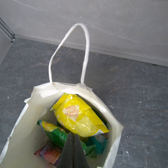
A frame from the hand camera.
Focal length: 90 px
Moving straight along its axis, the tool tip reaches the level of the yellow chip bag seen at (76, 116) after 4.0 in.
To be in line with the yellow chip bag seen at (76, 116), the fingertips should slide 0.3 in right.
